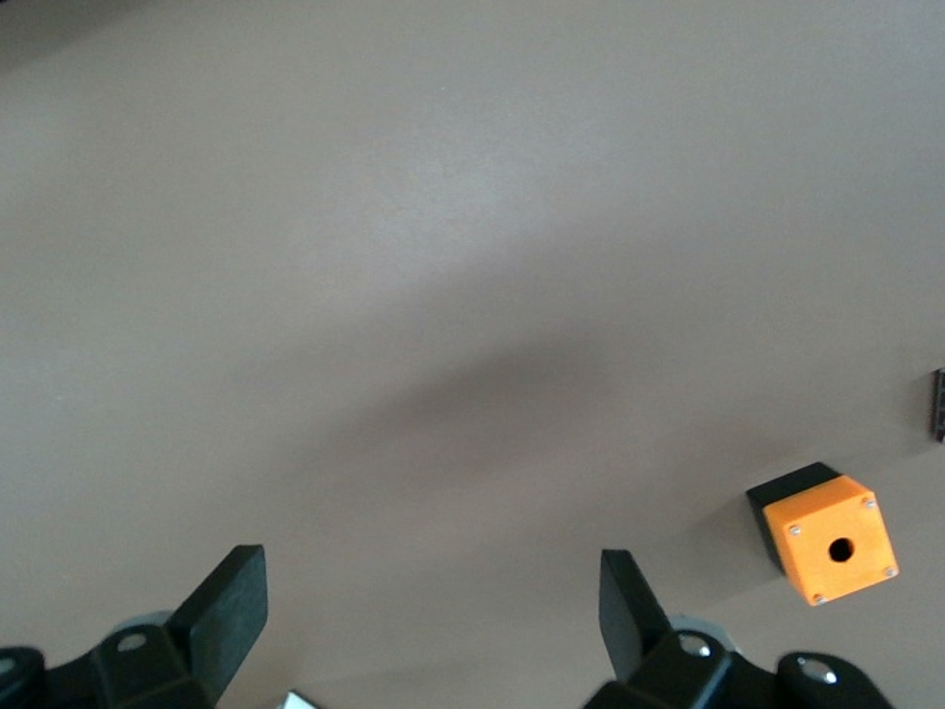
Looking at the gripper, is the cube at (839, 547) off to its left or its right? My answer: right.
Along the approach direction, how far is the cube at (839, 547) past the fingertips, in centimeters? Roughly 27.5 centimeters.
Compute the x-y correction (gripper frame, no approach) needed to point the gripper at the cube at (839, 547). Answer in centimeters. Move 30.5 centimeters to the right and 12.6 centimeters down.
